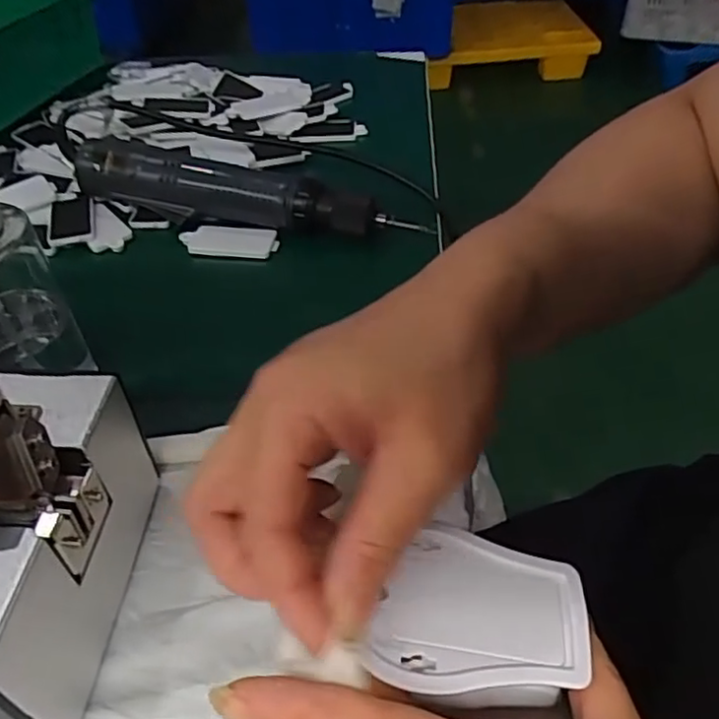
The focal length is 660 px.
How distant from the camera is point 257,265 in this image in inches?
18.36

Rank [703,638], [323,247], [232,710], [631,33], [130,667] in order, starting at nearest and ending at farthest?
[232,710] < [130,667] < [703,638] < [323,247] < [631,33]

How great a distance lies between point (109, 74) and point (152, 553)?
0.565 meters

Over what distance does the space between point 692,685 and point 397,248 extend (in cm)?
30.7

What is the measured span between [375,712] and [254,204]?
36.7 cm

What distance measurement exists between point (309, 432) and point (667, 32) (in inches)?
94.46

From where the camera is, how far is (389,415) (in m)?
0.195

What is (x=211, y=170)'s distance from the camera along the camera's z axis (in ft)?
1.577

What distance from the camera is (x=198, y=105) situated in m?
0.580

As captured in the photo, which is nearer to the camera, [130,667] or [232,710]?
[232,710]

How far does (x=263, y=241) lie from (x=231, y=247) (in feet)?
0.075

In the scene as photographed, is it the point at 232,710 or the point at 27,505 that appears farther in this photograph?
the point at 27,505

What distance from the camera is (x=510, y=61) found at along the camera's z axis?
7.195 ft

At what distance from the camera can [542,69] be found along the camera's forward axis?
223.0 centimetres

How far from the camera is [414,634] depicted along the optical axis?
22.5 cm

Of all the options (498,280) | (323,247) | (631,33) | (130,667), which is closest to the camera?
(498,280)

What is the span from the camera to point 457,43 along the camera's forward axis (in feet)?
8.033

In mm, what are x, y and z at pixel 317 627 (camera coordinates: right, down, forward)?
(-12, 80, 194)

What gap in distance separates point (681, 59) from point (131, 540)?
232.8 cm

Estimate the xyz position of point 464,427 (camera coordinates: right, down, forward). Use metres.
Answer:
(0.032, 0.021, 0.199)

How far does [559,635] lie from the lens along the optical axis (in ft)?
0.749

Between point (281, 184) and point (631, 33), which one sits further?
point (631, 33)

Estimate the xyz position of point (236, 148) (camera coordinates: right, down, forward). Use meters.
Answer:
(-0.100, -0.172, 0.535)
